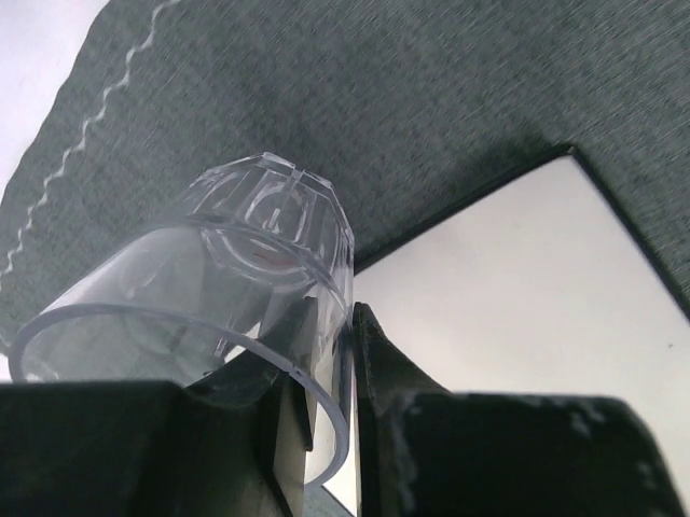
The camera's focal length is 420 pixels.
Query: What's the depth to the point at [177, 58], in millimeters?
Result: 170 millimeters
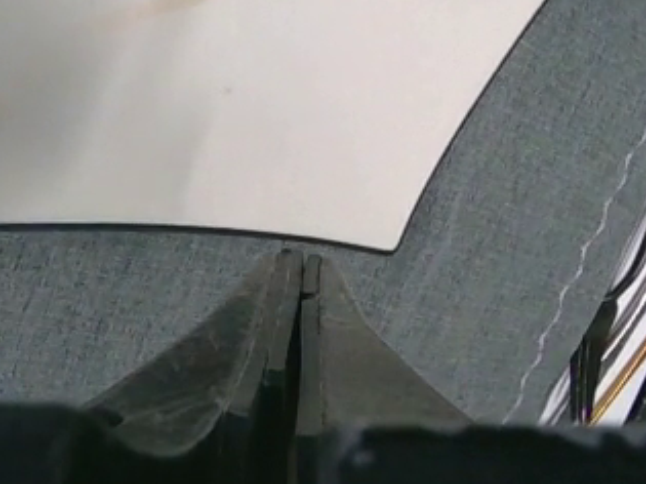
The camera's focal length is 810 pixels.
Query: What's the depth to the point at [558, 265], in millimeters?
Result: 360 millimeters
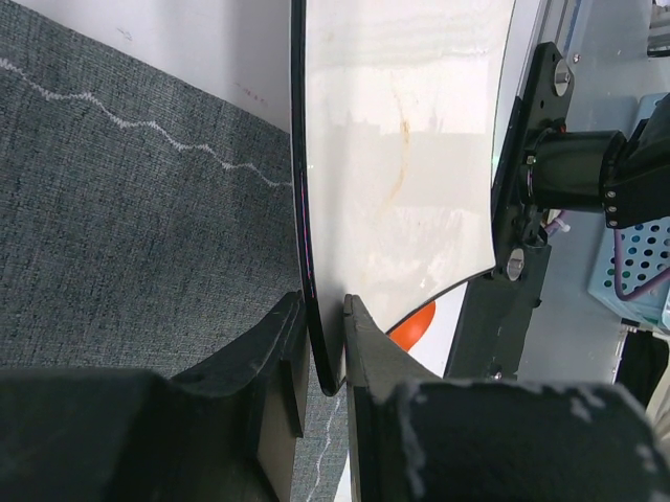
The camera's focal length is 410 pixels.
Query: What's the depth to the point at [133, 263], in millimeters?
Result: 148 millimeters
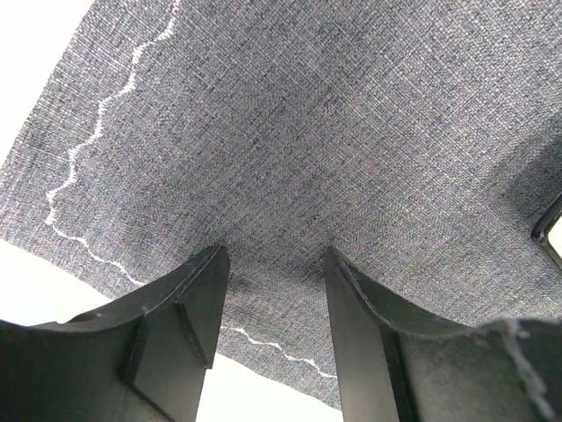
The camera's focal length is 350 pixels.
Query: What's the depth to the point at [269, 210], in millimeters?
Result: 138 millimeters
